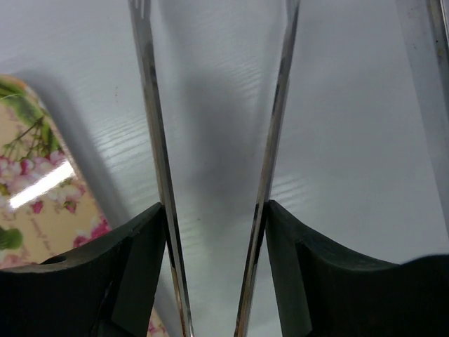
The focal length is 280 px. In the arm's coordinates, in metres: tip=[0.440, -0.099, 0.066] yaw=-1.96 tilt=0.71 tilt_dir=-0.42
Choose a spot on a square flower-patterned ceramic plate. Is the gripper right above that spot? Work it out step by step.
Square flower-patterned ceramic plate: at (50, 212)
Going straight down, the gripper lands at: (216, 191)
Offset right in the image ~ -0.108 m
Offset up in the image ~ -0.012 m
Image right, in the arm's axes = (cos(yaw), sin(yaw)) = (cos(-1.96), sin(-1.96)) = (-0.379, -0.925)
Image up, in the arm's axes = (-sin(yaw), cos(yaw)) = (0.925, -0.379)
Move = offset right * image right + offset up * image up = -0.108 * (-0.379, -0.925) + (-0.012) * (0.925, -0.379) = (0.030, 0.104) m
Goal = tip + move = (0.440, -0.099) + (0.030, 0.104) = (0.470, 0.005) m
Distance to move = sqrt(0.030**2 + 0.104**2) = 0.108 m
Lined up (within 0.02 m)? 0.108 >= 0.02, so no
